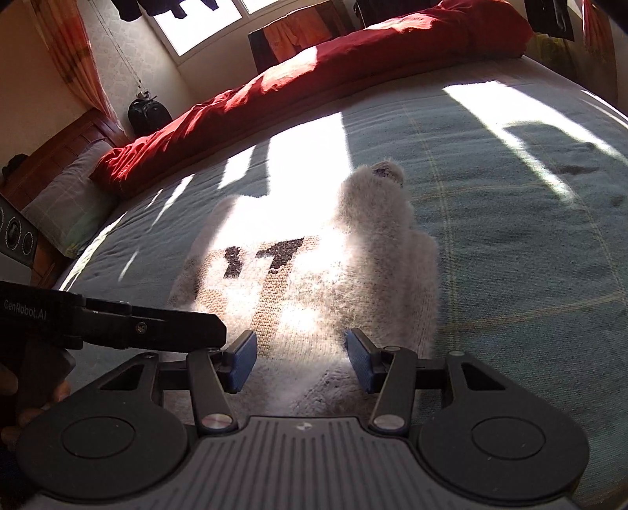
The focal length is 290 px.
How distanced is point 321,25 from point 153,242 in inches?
62.72

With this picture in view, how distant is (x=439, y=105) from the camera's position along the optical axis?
43.1 centimetres

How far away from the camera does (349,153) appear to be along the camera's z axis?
0.425 m

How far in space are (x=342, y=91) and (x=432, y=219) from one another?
592 millimetres

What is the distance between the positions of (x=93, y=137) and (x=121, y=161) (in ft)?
1.406

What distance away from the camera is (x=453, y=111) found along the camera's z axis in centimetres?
39.6

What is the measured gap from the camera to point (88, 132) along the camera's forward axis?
120.8 centimetres

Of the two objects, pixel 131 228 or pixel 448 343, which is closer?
pixel 448 343

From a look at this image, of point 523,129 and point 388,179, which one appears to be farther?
point 523,129

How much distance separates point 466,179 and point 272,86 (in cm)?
67.2

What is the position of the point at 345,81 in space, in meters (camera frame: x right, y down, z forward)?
(0.113, -0.502, 0.656)

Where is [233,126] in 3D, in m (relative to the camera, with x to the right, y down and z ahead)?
(-0.210, -0.437, 0.803)

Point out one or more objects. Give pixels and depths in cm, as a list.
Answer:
- red duvet (314, 75): 66.0 cm
- bed (511, 219): 21.7 cm

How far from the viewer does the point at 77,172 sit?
1.036 metres

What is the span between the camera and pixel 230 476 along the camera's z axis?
0.133 ft

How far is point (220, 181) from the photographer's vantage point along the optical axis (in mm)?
631

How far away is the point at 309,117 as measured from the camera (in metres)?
0.661
